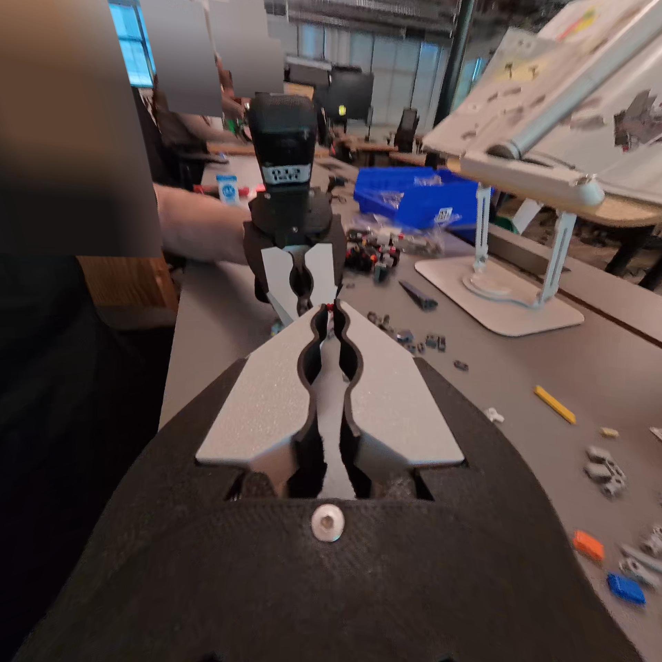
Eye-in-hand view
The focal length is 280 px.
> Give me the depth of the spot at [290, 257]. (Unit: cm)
~23.9 cm.
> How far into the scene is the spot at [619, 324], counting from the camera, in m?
~0.395 m.
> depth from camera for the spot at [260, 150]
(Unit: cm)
~19.5 cm.
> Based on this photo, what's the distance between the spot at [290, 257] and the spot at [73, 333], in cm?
~22.3 cm.
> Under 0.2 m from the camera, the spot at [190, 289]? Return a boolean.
False
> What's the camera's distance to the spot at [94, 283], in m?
~0.675 m.
